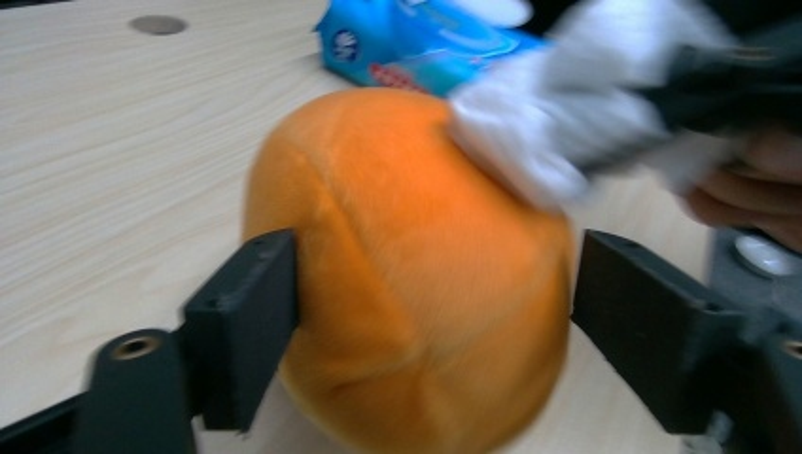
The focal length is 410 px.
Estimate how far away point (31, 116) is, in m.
0.27
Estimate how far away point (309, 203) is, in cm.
8.7
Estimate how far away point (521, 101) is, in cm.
9.2
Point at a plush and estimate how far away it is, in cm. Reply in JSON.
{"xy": [422, 364], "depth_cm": 8.0}
